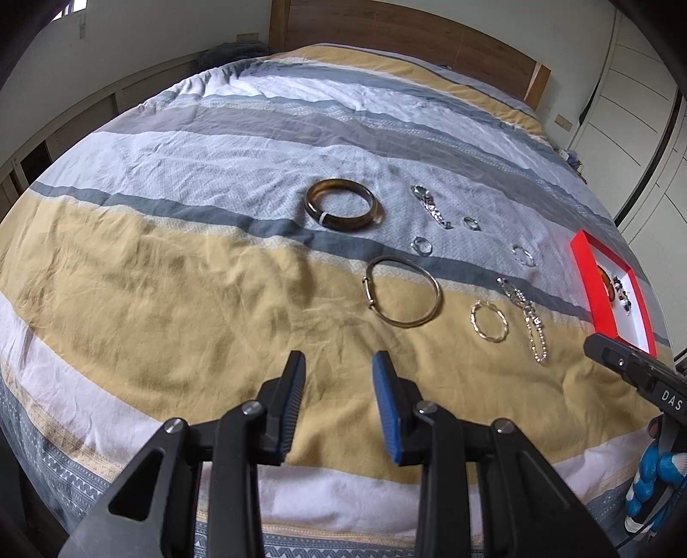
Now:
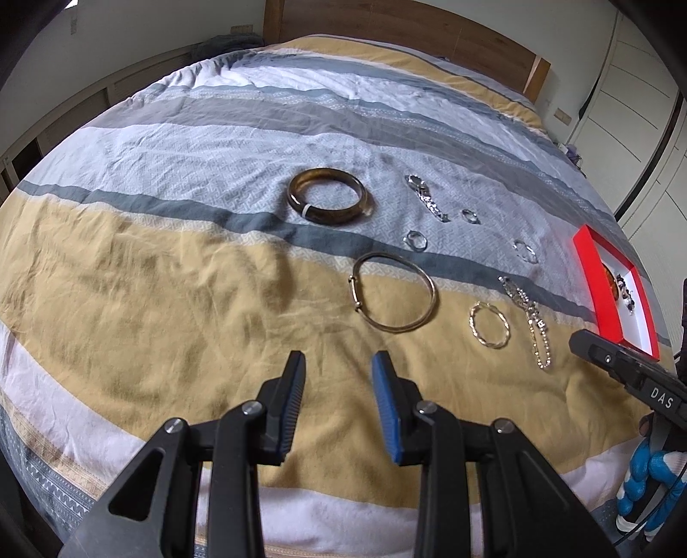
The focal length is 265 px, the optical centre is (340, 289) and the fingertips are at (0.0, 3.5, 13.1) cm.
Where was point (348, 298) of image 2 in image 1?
[362, 297]
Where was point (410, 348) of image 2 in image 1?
[418, 341]
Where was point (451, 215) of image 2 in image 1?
[453, 223]
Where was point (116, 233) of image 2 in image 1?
[142, 234]
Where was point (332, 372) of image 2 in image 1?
[351, 360]
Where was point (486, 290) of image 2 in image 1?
[486, 291]
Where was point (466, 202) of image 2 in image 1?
[467, 210]
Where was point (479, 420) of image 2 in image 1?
[480, 418]
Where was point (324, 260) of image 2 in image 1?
[340, 263]
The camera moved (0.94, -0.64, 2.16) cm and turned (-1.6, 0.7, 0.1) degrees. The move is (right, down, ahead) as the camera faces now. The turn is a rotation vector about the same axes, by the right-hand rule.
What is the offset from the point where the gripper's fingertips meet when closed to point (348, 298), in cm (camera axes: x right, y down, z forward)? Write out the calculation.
In image 1: (362, 297)
Lens distortion: small
With the camera's turn undone = (362, 297) rotated by (1.6, -0.7, -0.1) degrees = (359, 290)
Shift in x = 359 - 348 = 11 px
Pixels from centre = 359 - 340 = 19 px
Depth = (focal length × move right - pixels from centre × move ahead) / shift = (265 × 0.94 - 19 × 2.16) / 11 = (249.1 - 41.04) / 11 = 208.06 / 11 = 18.9 cm
Right of the camera = (x - centre x) × depth / focal length = (348 - 340) × 18.9 / 265 = 0.6 cm
Down from the camera = (y - centre y) × depth / focal length = (298 - 289) × 18.9 / 265 = 0.6 cm
Offset = (right, down, depth) - fingertips = (0.6, 0.6, 18.9) - (0.0, 3.5, 13.1) = (0.6, -2.9, 5.8) cm
If I closed now, would that point be between the fingertips? no
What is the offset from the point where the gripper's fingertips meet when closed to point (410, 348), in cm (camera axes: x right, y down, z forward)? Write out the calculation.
In image 1: (418, 341)
Lens distortion: small
With the camera's turn undone = (418, 341) rotated by (1.6, -0.7, -0.1) degrees = (414, 333)
Shift in y = 333 - 348 = -15 px
Pixels from centre = 333 - 289 = 44 px
Depth = (focal length × move down - pixels from centre × move ahead) / shift = (265 × (-0.64) - 44 × 2.16) / (-15) = (-169.6 - 95.04) / (-15) = -264.64 / (-15) = 17.6 cm
Right of the camera ≈ 4.9 cm
Down from the camera ≈ 4.2 cm
Offset = (right, down, depth) - fingertips = (4.9, 4.2, 17.6) - (0.0, 3.5, 13.1) = (4.9, 0.7, 4.5) cm
If I closed now, would that point be between the fingertips? no
